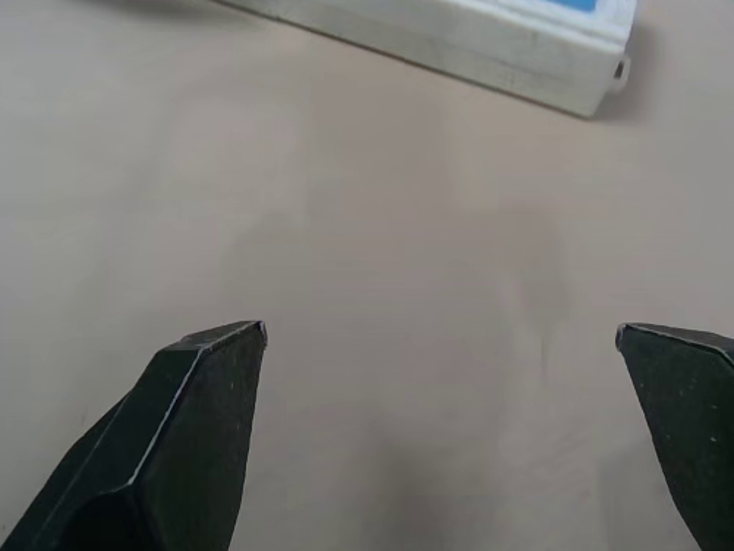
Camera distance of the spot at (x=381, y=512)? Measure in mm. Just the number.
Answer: 143
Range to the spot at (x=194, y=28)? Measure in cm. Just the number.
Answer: 23.0
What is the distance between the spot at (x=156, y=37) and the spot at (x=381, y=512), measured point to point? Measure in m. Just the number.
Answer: 0.192
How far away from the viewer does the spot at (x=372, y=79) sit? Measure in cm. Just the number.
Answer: 22.2
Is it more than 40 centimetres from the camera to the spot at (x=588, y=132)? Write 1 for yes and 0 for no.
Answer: 0
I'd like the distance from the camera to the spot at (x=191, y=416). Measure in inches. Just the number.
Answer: 2.8
